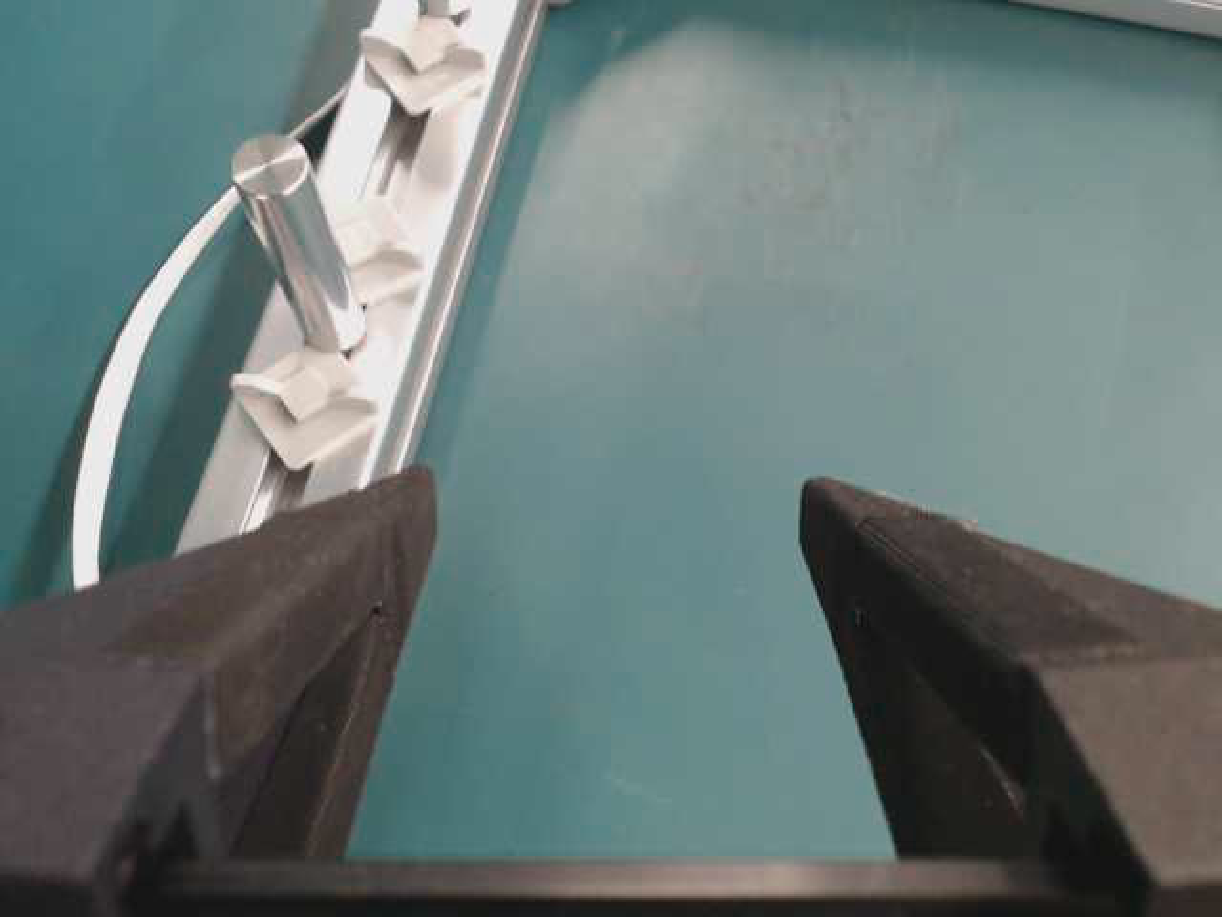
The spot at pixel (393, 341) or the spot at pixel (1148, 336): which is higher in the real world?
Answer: The spot at pixel (393, 341).
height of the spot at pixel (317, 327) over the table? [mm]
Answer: ~42 millimetres.
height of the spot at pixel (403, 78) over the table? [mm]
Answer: ~35 millimetres.
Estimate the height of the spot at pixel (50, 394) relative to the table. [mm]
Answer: ~0 millimetres.
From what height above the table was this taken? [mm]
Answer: ~233 millimetres.
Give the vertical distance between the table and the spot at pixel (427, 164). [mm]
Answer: ~29 millimetres.
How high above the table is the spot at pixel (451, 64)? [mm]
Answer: ~35 millimetres.
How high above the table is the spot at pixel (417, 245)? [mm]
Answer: ~32 millimetres.
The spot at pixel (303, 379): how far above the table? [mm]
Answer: ~37 millimetres.
